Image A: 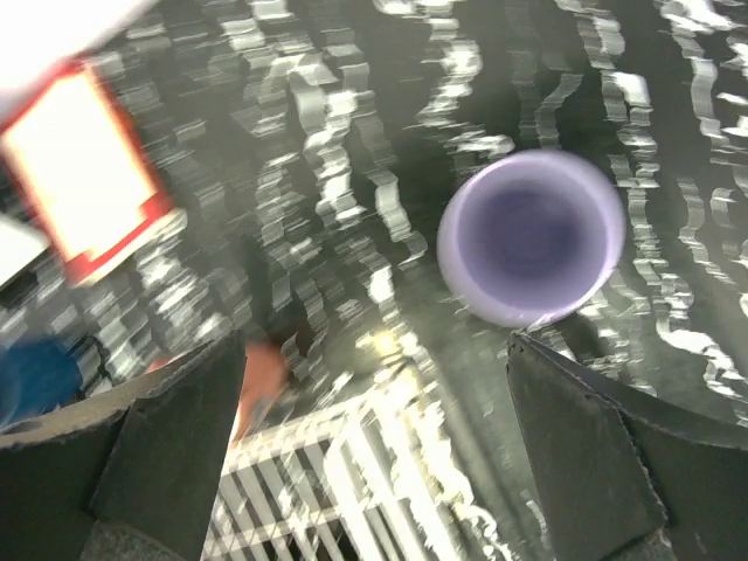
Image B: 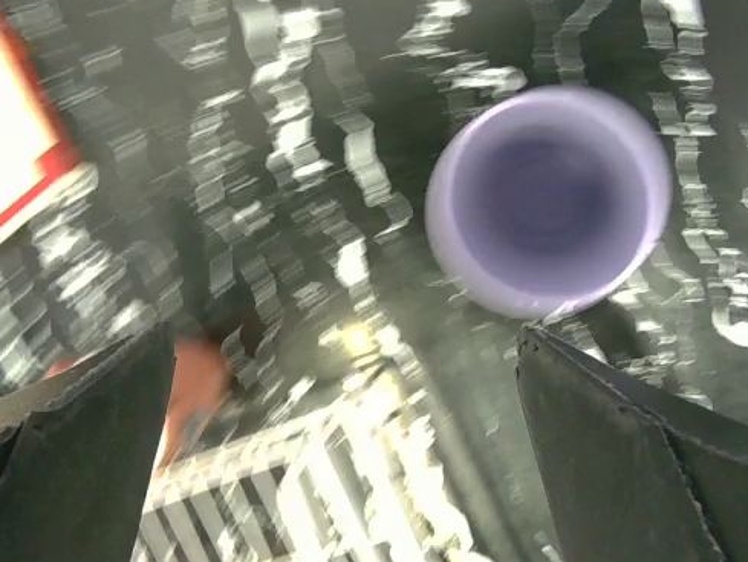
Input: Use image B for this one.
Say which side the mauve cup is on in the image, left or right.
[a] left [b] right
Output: b
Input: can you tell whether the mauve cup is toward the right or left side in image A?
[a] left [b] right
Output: b
